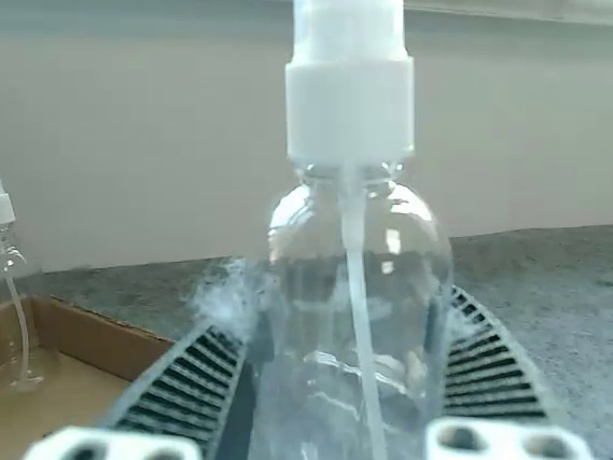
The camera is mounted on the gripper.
### What's the distance to the held bottle at (323, 246) from the camera position? A rough figure will do. Say it as you would aloud.
Ninety-eight millimetres

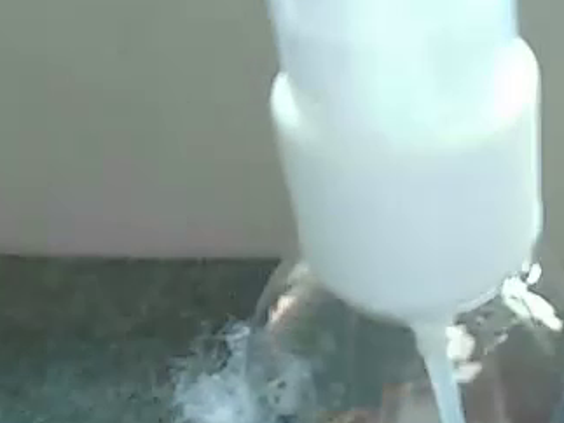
### What's the distance to the spot at pixel (166, 86) from the camera position? A rough figure will do. Say it as you would aloud.
Four hundred thirty-one millimetres

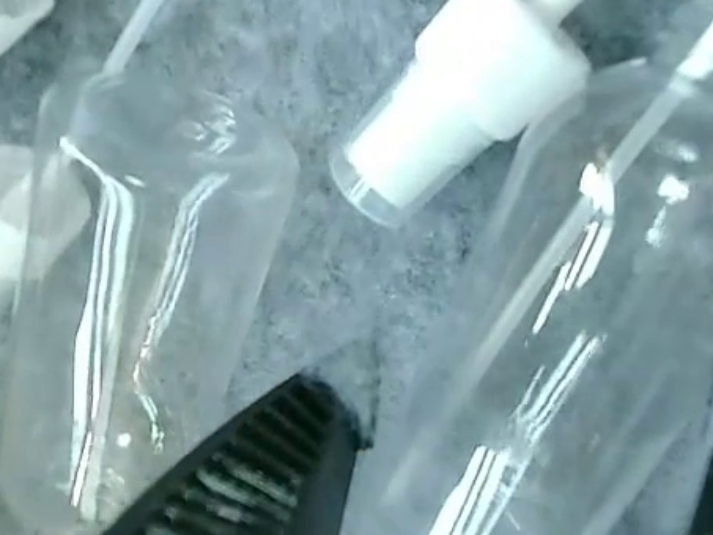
### What's the distance to the spot at pixel (417, 334) from the camera position? A rough figure will do. Say it as you would aloud.
One hundred forty-eight millimetres

